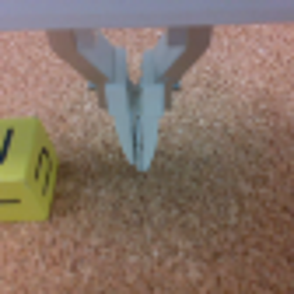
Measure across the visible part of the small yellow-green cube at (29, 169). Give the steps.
Physical size ≈ 4.4 cm
Edges: (29, 120), (29, 218)
Size in the image = 218 - 120 = 98 px
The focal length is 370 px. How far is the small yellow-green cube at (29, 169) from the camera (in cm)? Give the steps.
Depth = focal length · physical size / size in the image = 370 · 4.4 / 98 = 16.6 cm
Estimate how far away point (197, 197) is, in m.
0.175
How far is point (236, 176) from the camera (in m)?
0.181
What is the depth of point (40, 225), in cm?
17.1
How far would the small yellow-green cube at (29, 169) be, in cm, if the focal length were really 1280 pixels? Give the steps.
Depth = focal length · physical size / size in the image = 1280 · 4.4 / 98 = 57.5 cm
